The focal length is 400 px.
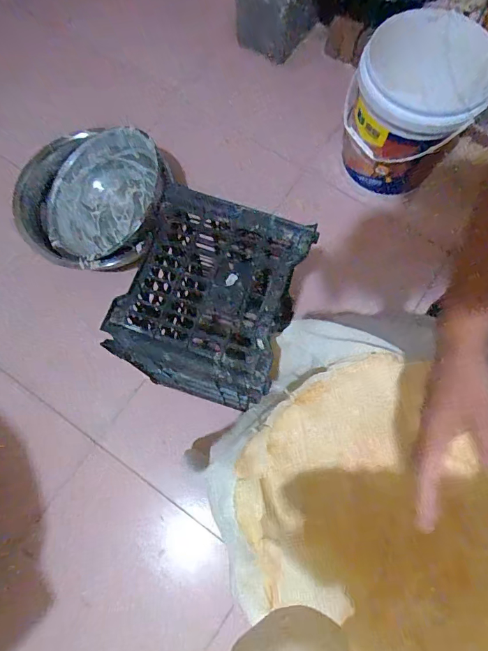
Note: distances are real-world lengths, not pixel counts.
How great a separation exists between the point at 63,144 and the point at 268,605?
3.530 feet

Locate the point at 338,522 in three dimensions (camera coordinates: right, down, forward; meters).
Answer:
(0.122, 0.256, 0.509)

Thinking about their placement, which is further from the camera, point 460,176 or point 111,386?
point 460,176

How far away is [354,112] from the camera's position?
3.245 ft

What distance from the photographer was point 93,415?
1038mm

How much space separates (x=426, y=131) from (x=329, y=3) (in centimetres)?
63.5

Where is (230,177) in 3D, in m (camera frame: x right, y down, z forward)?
(-0.053, -0.564, 1.531)

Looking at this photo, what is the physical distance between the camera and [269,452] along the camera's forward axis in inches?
21.77

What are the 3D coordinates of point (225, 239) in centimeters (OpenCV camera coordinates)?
(-3.1, -14.5, 67.7)

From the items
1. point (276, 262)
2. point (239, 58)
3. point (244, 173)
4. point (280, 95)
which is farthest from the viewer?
point (244, 173)

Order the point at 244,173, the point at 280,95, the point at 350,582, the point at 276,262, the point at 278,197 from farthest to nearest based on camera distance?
the point at 278,197, the point at 244,173, the point at 280,95, the point at 276,262, the point at 350,582

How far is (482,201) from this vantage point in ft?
3.79

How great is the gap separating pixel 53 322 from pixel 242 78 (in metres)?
0.90

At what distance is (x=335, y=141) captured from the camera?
1.57 metres

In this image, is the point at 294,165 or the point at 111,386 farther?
the point at 294,165

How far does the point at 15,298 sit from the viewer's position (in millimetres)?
968

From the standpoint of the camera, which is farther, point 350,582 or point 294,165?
point 294,165

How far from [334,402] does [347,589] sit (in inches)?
9.01

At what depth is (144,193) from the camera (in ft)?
3.69

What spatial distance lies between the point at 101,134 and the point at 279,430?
0.91 m

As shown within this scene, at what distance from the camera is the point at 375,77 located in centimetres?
93.9

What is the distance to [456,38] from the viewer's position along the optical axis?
3.104ft

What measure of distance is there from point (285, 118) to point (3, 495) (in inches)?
56.64
